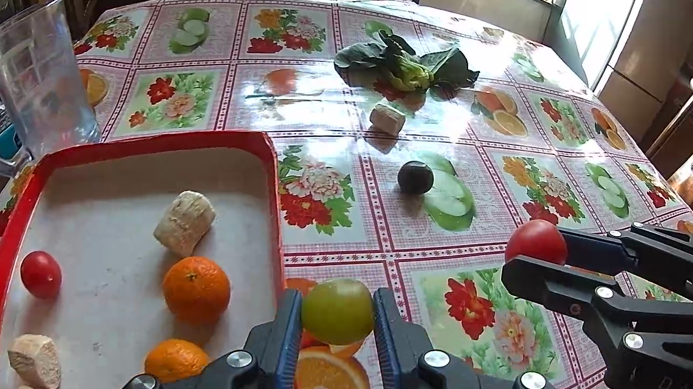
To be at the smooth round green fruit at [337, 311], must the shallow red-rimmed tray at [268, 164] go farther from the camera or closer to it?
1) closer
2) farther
1) closer
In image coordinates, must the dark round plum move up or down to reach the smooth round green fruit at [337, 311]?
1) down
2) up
1) down
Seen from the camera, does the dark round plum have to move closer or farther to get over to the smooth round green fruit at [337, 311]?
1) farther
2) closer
2) closer
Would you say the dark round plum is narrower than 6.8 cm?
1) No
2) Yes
2) Yes
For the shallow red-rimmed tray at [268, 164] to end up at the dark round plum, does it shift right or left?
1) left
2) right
2) right
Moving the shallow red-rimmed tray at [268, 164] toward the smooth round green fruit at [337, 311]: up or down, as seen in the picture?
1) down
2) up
1) down
